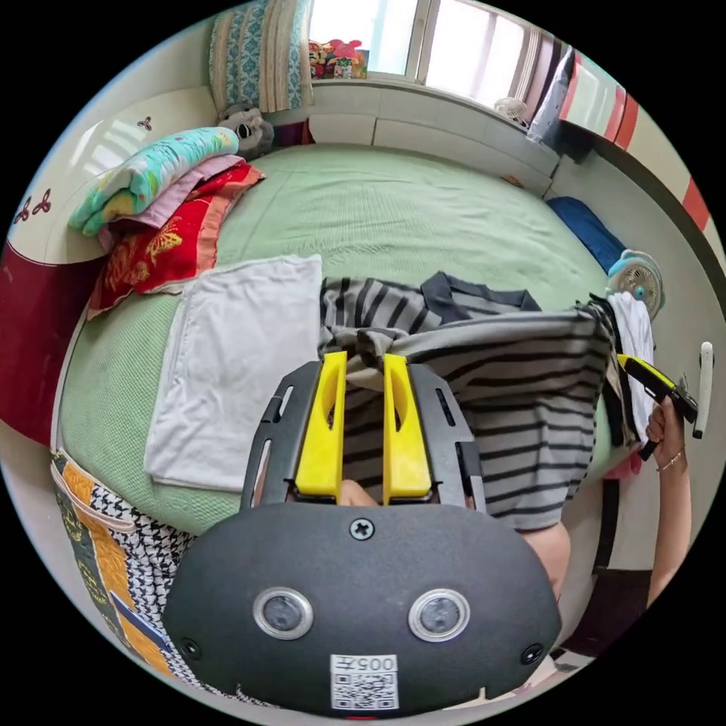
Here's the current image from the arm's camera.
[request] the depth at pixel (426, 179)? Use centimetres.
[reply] roughly 68.3 cm
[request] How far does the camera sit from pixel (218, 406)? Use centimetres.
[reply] roughly 27.0 cm
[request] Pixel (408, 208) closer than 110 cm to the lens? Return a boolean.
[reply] true
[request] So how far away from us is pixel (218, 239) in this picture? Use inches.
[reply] roughly 16.7 in
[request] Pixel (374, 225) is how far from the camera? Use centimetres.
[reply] roughly 45.1 cm
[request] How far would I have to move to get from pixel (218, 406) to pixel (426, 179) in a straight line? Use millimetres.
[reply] roughly 1080 mm
